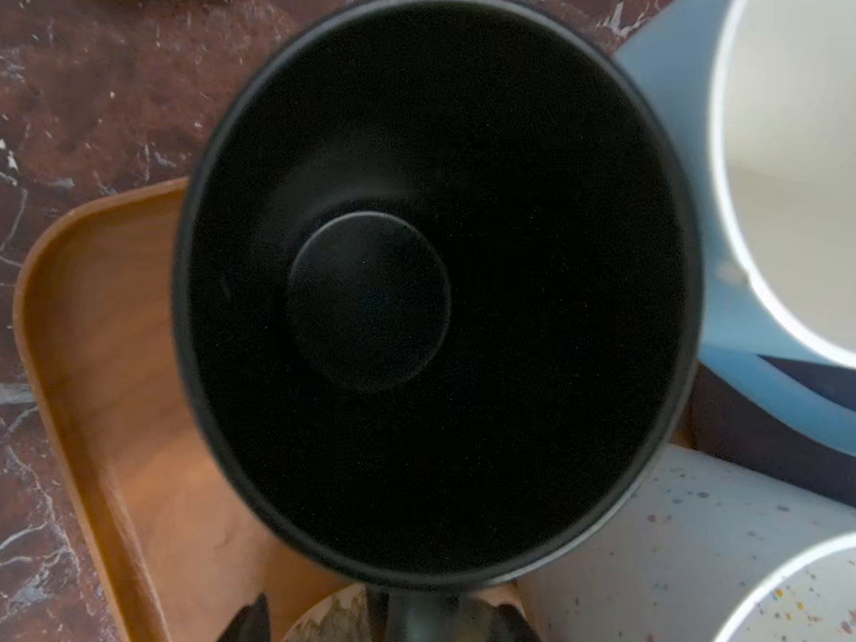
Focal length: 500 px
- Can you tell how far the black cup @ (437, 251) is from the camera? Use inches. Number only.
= 6.3
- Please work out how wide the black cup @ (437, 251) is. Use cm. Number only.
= 8.6
